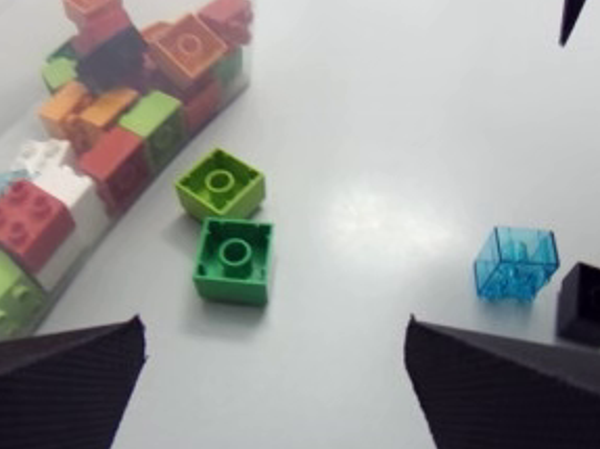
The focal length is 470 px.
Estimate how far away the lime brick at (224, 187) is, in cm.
23.2
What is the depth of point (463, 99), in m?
0.29
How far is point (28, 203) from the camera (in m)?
0.17
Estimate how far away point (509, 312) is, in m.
0.20
